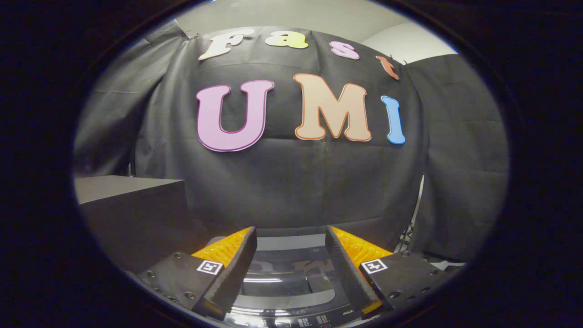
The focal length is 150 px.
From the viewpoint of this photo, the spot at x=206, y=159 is forty-five centimetres away.
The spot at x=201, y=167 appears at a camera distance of forty-five centimetres.
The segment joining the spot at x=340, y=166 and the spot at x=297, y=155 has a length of sixteen centimetres.
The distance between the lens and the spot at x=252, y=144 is forty-seven centimetres.
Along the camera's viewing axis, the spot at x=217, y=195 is forty-six centimetres out.
